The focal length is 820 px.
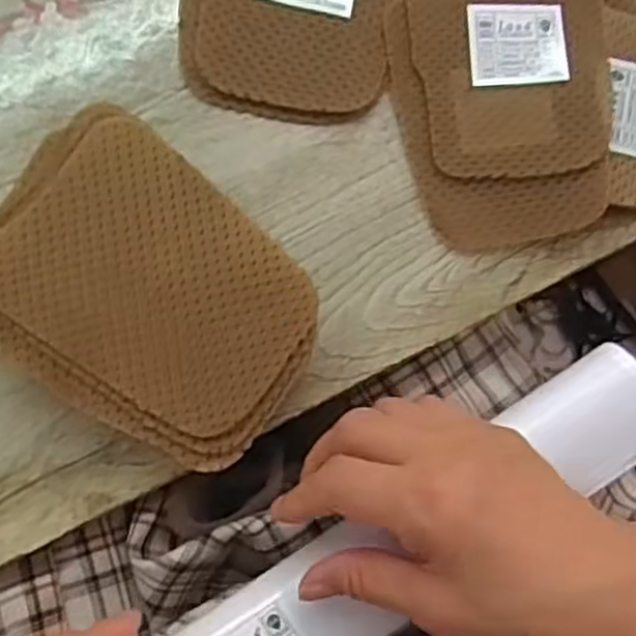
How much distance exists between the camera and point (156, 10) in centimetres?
39.9

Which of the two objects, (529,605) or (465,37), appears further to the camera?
(465,37)

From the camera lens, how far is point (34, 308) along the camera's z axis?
0.33 metres

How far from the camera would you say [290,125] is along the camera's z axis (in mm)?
394

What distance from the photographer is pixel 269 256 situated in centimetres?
34.7

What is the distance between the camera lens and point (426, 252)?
387mm

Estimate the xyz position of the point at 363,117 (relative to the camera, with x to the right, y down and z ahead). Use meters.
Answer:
(0.021, -0.094, 0.397)

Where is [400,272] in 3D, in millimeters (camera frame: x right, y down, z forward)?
(38, -21, 384)

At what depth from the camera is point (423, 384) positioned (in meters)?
0.39

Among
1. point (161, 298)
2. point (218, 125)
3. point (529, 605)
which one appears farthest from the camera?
point (218, 125)

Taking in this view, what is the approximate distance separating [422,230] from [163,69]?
0.14 m

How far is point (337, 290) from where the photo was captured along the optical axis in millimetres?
380

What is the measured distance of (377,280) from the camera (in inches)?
15.08

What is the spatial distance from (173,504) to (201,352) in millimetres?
76

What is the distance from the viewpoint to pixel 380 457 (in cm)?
30.1

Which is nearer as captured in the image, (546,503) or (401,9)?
(546,503)

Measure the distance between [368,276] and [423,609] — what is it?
0.16m

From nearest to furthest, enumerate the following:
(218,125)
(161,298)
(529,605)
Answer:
1. (529,605)
2. (161,298)
3. (218,125)

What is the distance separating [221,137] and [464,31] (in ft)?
0.41

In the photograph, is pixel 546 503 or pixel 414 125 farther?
pixel 414 125

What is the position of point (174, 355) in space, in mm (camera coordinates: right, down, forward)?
(-58, 16, 335)

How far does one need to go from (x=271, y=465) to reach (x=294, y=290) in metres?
0.09

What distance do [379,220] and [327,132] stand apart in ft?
0.16
